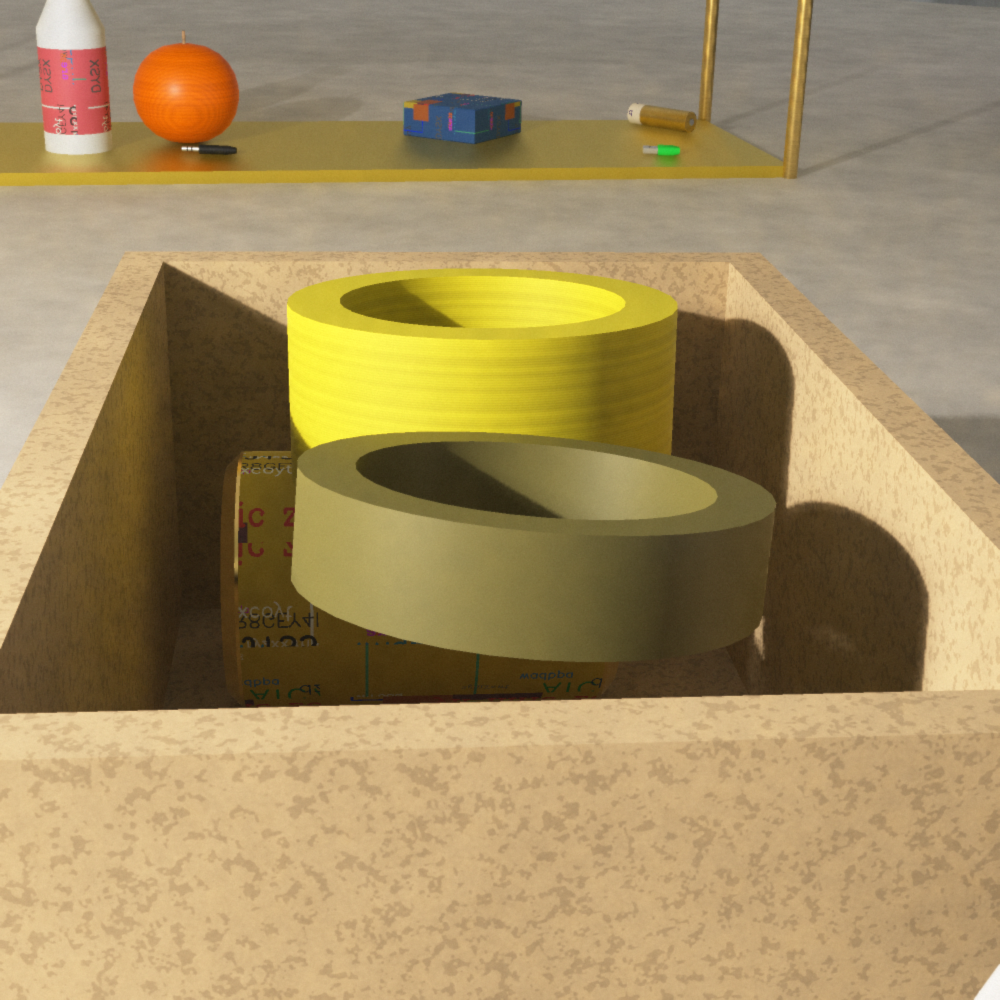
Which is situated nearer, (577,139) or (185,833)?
(185,833)

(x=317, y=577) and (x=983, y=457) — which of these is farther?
(x=983, y=457)

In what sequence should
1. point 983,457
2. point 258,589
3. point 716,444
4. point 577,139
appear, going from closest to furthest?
1. point 258,589
2. point 716,444
3. point 983,457
4. point 577,139

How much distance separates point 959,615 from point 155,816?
0.549ft

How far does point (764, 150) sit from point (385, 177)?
367mm

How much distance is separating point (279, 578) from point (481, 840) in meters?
0.206

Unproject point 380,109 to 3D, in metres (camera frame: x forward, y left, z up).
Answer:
(1.563, 0.116, 0.381)

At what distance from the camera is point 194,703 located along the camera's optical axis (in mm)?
472

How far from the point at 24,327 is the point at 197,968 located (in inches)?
25.82

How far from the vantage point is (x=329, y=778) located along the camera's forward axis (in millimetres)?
227

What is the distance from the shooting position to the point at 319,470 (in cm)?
32.5

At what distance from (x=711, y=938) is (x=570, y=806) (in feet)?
0.109

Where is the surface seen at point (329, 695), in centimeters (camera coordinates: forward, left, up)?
(44.9, 4.8, -5.5)

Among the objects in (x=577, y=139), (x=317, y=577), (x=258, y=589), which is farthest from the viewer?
(x=577, y=139)

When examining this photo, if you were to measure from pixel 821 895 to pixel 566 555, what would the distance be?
78 millimetres

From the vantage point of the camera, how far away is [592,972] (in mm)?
244

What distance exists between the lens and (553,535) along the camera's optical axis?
0.946ft

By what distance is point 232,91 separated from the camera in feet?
4.219

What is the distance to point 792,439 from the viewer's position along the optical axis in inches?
17.06

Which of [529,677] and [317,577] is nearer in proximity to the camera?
[317,577]

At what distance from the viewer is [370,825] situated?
0.230 meters

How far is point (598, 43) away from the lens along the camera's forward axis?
214.7cm

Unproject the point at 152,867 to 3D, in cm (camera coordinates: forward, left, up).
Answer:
(23.0, 5.0, -5.3)
